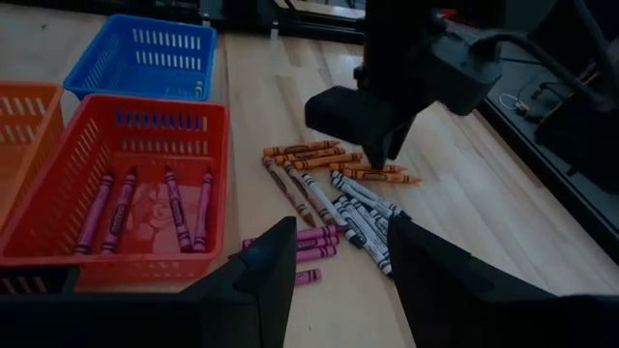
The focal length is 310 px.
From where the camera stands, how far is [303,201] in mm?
296

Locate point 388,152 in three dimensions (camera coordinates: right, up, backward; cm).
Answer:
(8.1, 2.6, -34.3)

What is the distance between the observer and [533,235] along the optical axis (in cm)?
33.4

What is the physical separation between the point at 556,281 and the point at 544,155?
18.9cm

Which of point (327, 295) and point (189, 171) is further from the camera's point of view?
point (189, 171)

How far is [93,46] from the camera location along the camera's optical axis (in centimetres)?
29.4

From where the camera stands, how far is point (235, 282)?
62 mm

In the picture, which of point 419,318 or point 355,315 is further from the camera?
point 355,315

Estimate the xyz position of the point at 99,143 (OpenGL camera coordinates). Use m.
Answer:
(-0.178, 0.027, -0.258)

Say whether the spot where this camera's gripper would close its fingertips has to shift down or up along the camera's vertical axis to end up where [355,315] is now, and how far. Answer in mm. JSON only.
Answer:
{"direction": "down", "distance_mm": 85}

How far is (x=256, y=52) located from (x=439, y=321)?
471mm

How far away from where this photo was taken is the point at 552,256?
1.043 ft

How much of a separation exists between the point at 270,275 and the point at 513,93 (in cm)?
299.1

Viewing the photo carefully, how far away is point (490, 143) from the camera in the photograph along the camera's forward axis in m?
0.441

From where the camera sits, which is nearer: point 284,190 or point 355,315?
point 355,315

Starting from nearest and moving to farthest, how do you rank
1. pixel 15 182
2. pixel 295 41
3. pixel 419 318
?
pixel 419 318, pixel 15 182, pixel 295 41

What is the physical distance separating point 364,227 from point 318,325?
95 millimetres

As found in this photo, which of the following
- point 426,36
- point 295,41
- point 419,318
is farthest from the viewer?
point 295,41

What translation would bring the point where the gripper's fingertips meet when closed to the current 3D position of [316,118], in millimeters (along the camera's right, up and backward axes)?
(-8, 63, -137)

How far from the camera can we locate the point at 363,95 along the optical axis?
0.253 metres

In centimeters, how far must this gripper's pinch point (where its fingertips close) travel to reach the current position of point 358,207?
19.4

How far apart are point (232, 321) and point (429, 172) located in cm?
35.4

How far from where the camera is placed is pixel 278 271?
0.074m

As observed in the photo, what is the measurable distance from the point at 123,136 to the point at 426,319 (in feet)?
0.940

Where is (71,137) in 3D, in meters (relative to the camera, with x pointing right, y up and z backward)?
(-0.172, 0.027, -0.221)

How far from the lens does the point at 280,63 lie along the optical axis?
46.6 cm

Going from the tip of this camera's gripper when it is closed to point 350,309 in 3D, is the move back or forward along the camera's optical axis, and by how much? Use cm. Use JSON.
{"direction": "forward", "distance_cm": 12.5}
